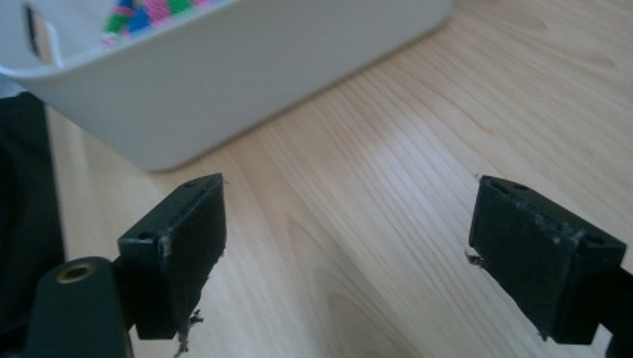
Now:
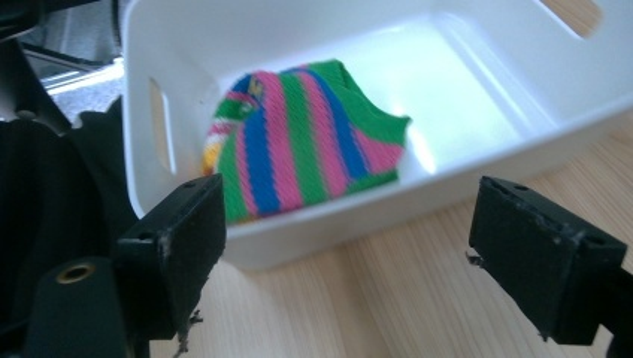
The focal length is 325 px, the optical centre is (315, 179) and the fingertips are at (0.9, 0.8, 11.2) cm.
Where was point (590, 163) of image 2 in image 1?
[467, 21]
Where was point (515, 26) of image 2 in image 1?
out of view
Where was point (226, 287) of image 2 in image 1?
[128, 194]
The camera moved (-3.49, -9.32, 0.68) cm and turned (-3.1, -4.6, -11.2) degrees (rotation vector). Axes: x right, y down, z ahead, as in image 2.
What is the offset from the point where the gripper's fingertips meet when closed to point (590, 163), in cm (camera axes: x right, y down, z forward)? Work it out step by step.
Same point in image 1: (467, 21)
Lens distortion: small
With the camera's turn undone = (467, 21) rotated by (3.1, 4.6, 11.2) degrees = (537, 29)
Shift in y = 29 - 163 = -134 px
Pixels from centre = 29 - 179 = -150 px
Depth = (focal length * move down - pixels from centre * move ahead) / shift = (325 * (-9.32) - (-150) * 0.68) / (-134) = (-3029 - (-102)) / (-134) = -2927 / (-134) = 21.8 cm
Right of the camera ~ 18.7 cm
Down from the camera ~ -1.1 cm
From the fingertips = (right, down, depth) - fingertips = (18.7, -1.1, 21.8) - (0.9, 0.8, 11.2) = (17.8, -1.9, 10.6) cm
Would closing now pinch that exact spot? no
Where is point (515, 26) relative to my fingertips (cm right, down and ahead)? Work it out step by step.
Same point in image 1: out of view, so can't triangulate
Depth ~ 25.1 cm
Right of the camera ~ 15.7 cm
Down from the camera ~ -12.0 cm
From the fingertips = (right, down, depth) - fingertips = (15.7, -12.0, 25.1) - (0.9, 0.8, 11.2) = (14.8, -12.8, 13.9) cm
Would closing now pinch that exact spot? no
